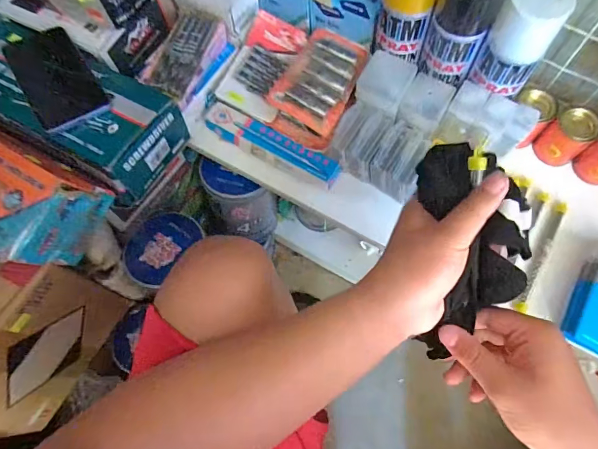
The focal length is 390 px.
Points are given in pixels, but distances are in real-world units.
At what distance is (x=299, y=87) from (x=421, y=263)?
31.4 centimetres

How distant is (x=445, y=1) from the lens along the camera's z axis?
416 millimetres

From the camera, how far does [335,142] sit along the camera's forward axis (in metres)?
0.482

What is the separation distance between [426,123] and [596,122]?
0.696 ft

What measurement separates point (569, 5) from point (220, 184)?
0.469 metres

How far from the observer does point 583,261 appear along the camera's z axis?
1.500ft

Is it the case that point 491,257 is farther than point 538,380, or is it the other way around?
point 491,257

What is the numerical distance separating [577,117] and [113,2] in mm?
594

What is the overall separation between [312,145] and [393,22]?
0.179 m

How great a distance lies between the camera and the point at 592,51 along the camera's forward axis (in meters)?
0.464

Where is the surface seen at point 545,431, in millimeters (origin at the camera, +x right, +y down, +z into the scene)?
(173, 145, 261)

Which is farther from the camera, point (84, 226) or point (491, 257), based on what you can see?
point (84, 226)

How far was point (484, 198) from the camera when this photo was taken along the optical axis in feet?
0.906

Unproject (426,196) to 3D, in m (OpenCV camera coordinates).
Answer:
(0.101, -0.022, 0.300)

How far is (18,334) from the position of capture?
443 mm

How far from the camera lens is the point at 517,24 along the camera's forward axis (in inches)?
14.57

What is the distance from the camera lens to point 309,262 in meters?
0.859

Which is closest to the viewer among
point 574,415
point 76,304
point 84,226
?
point 574,415

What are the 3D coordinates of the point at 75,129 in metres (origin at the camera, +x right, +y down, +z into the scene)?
(-0.253, -0.108, 0.457)

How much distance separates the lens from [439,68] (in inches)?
18.40

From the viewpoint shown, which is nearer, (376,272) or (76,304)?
(376,272)

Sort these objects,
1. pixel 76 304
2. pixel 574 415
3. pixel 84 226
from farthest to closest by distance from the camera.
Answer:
pixel 76 304, pixel 84 226, pixel 574 415

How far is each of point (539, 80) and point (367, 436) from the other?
65.7 centimetres
